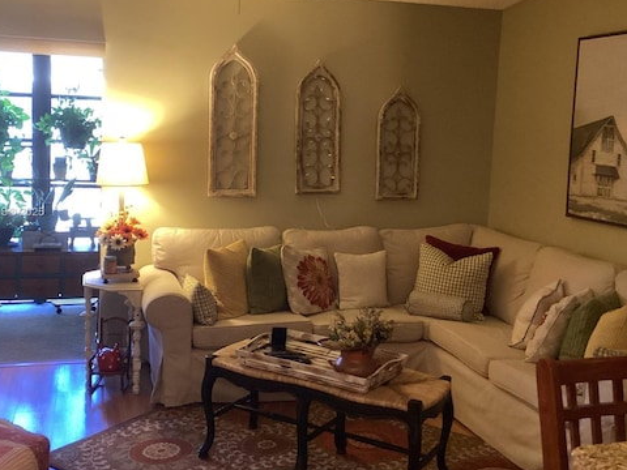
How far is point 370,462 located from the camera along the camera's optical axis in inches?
132

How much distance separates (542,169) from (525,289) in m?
0.91

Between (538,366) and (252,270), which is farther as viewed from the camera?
(252,270)

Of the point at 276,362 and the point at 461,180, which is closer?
the point at 276,362

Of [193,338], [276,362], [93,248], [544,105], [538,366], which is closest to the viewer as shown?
[538,366]

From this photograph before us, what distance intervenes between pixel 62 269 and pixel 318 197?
2.61 metres

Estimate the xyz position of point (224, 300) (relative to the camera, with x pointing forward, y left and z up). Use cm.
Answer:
(413, 54, -39)

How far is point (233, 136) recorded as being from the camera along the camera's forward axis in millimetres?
4698

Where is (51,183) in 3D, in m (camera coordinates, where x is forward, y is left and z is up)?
(6.59, 2.53, 0.50)

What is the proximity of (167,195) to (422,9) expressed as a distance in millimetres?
2259

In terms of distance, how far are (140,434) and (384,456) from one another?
125 centimetres

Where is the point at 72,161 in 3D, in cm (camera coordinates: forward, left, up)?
(658, 233, 71)

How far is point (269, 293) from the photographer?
426cm

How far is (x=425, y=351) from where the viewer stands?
4.25 metres

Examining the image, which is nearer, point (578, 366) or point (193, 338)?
point (578, 366)

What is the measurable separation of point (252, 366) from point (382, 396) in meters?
0.63

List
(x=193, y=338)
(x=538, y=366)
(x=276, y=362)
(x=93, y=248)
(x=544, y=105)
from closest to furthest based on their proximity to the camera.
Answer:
(x=538, y=366), (x=276, y=362), (x=193, y=338), (x=544, y=105), (x=93, y=248)

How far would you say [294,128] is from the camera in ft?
15.9

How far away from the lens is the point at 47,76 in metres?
6.51

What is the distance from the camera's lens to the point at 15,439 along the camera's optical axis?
2.29 metres

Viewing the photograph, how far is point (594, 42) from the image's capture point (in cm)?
405

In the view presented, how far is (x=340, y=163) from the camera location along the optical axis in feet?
16.3

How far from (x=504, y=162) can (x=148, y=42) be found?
2676 millimetres
